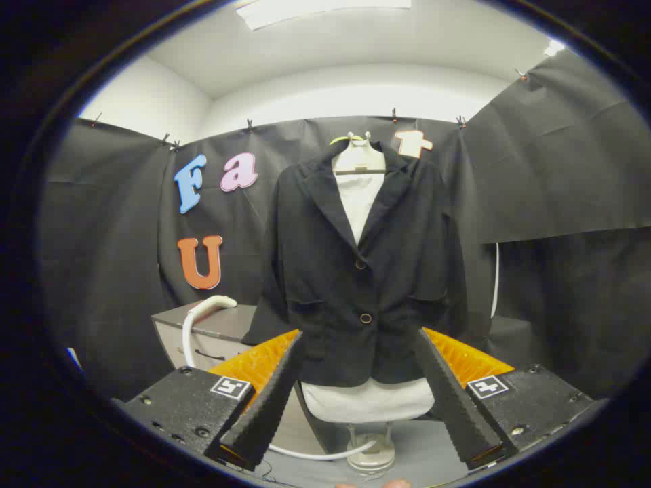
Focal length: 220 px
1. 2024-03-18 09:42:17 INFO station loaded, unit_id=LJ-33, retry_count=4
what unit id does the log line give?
LJ-33
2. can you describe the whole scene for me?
a dark buttoned jacket hangs upright over something white, in front of black sheets clipped up along the walls. colourful letters are stuck to the sheets on the left, and a low cabinet with a white hose-like thing on it stands below them. two gripper fingers with orange parts reach in from the bottom.
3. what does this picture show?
a fisheye view from a gripper facing a dark jacket on display against black fabric, with colourful letters on the left.
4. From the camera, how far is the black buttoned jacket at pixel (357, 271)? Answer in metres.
0.419
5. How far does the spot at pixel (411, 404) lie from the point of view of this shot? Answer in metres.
0.325
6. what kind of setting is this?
it's an indoor space with white walls and ceiling, partly covered by black sheets.
